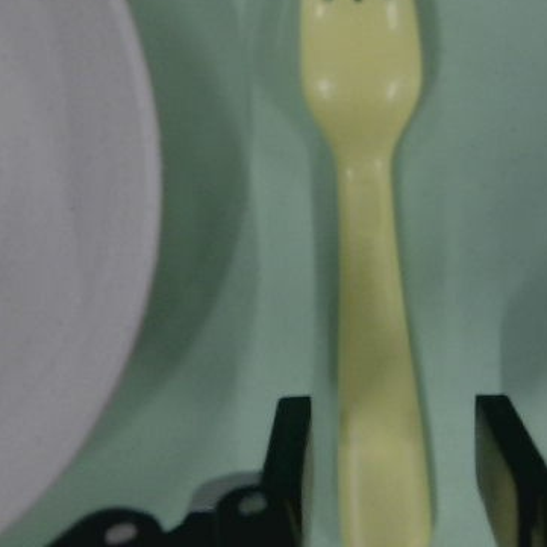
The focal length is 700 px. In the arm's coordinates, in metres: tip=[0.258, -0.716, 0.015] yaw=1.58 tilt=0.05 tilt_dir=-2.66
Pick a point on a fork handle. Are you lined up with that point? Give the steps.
Fork handle: at (384, 467)
Spot straight below the gripper: (392, 427)
Error right in the picture ≈ -0.002 m
Error up in the picture ≈ -0.010 m
Picture right, in the arm's axes = (cos(yaw), sin(yaw)) = (cos(1.58), sin(1.58)) = (-0.009, 1.000)
Picture up, in the arm's axes = (-sin(yaw), cos(yaw)) = (-1.000, -0.009)
Move = error right * picture right + error up * picture up = -0.002 * (-0.009, 1.000) + (-0.010) * (-1.000, -0.009) = (0.010, -0.002) m
New position = tip + move = (0.258, -0.716) + (0.010, -0.002) = (0.268, -0.718) m
Distance to move = sqrt(0.010^2 + (-0.002)^2) = 0.010 m
Lined up (within 0.02 m)? 0.010 < 0.02, so yes
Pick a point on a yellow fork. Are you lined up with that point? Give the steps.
Yellow fork: at (359, 38)
Spot straight below the gripper: (392, 427)
Error right in the picture ≈ -0.006 m
Error up in the picture ≈ 0.090 m
Picture right, in the arm's axes = (cos(yaw), sin(yaw)) = (cos(1.58), sin(1.58)) = (-0.009, 1.000)
Picture up, in the arm's axes = (-sin(yaw), cos(yaw)) = (-1.000, -0.009)
Move = error right * picture right + error up * picture up = -0.006 * (-0.009, 1.000) + 0.090 * (-1.000, -0.009) = (-0.090, -0.007) m
New position = tip + move = (0.258, -0.716) + (-0.090, -0.007) = (0.168, -0.723) m
Distance to move = sqrt((-0.090)^2 + (-0.007)^2) = 0.090 m
Lined up (within 0.02 m)? 0.090 >= 0.02, so no
